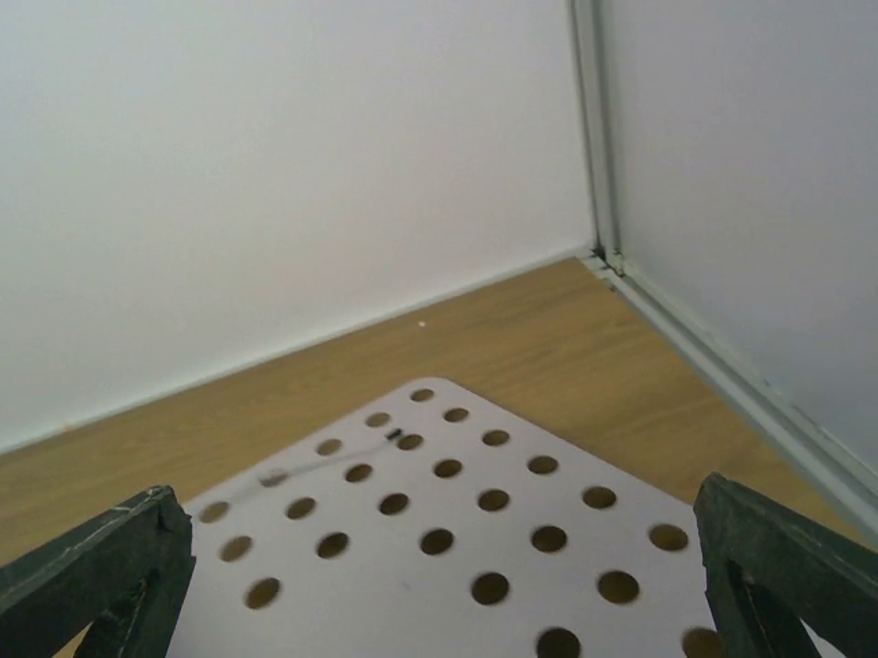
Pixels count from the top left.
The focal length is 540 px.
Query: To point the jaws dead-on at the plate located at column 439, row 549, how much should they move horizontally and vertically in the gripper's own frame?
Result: You'd move 1mm to the left and 176mm down.
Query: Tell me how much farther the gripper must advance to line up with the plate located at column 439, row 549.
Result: Still 149mm.
